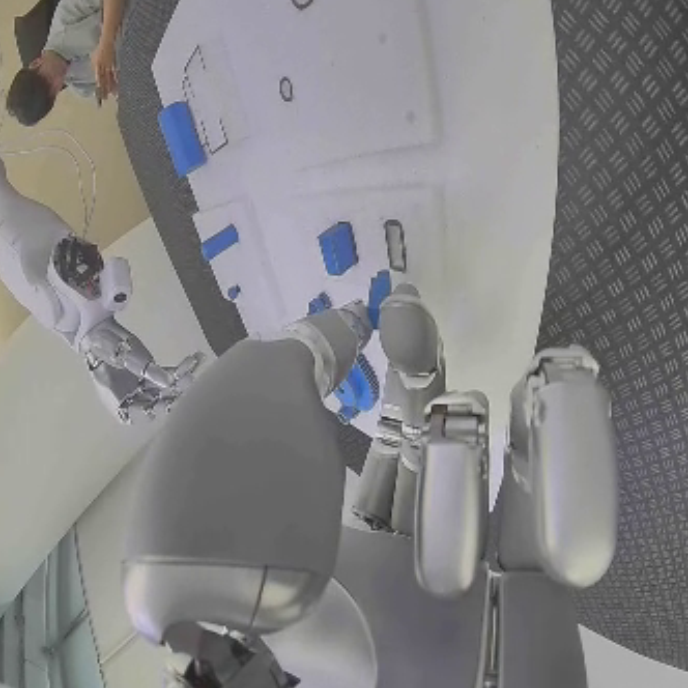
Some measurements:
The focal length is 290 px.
### What's the 3D distance the point at (378, 175) to the point at (258, 301)?
A) 207 mm
B) 421 mm
C) 101 mm
A

### Is the point at (378, 175) or the point at (475, 90) the nearer one?
A) the point at (378, 175)
B) the point at (475, 90)
B

### What's the depth to the point at (119, 115)?
A) 187 mm
B) 276 mm
C) 126 mm
D) 409 mm
D

